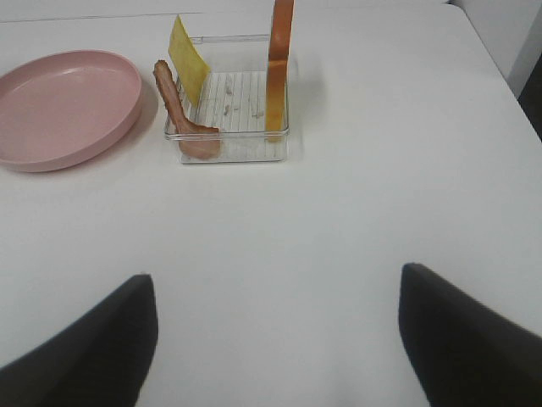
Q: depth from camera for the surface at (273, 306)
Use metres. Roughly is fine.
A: 0.37 metres.
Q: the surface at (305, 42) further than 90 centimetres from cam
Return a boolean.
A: False
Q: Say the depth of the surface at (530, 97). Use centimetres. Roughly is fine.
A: 55 centimetres.
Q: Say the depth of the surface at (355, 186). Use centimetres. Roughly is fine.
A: 45 centimetres.
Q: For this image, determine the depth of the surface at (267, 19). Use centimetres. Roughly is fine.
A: 67 centimetres.
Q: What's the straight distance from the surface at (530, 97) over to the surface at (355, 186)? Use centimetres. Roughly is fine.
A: 29 centimetres.
